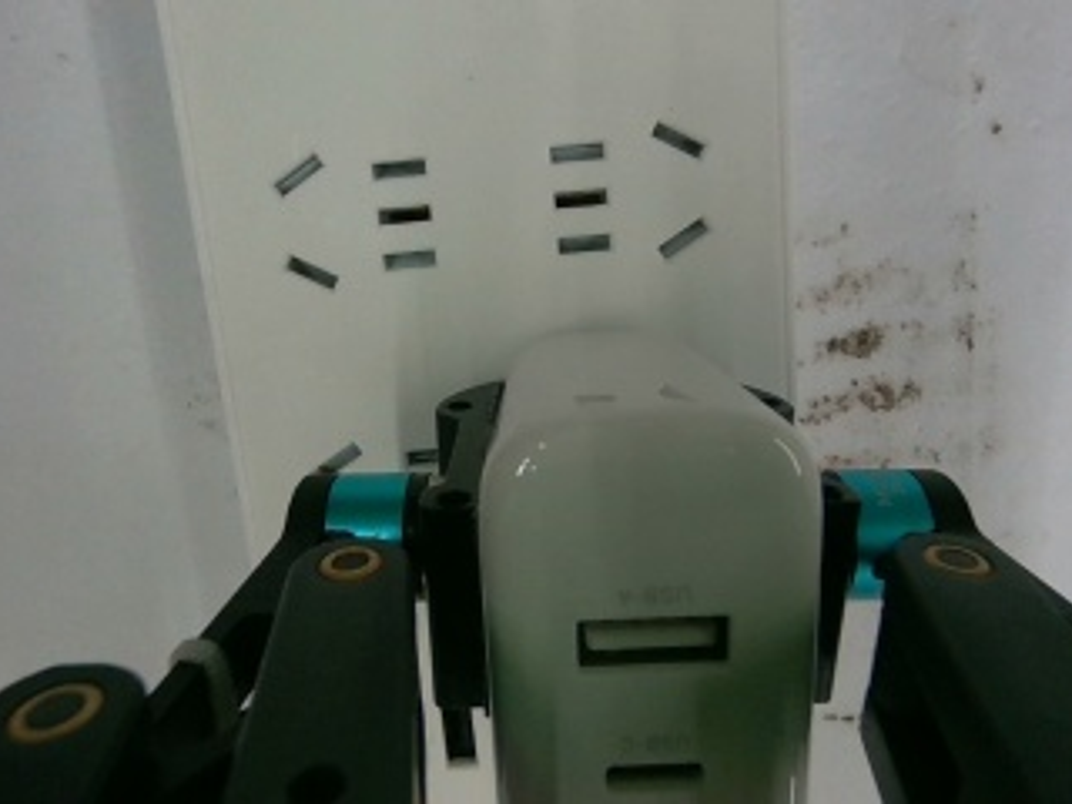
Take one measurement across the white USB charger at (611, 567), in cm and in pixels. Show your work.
Actual size ~ 2.9 cm
Edge pixels: (480, 567), (819, 567)
Apparent size = 819 - 480 = 339 px
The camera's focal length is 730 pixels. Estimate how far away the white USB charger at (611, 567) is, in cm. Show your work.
Depth = focal length * actual size / apparent size = 730 * 2.9 / 339 = 6.2 cm
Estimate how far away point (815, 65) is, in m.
0.13
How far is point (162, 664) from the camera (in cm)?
14.9
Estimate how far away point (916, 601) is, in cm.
6.6
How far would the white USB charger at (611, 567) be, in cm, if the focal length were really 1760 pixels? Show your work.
Depth = focal length * actual size / apparent size = 1760 * 2.9 / 339 = 15.1 cm
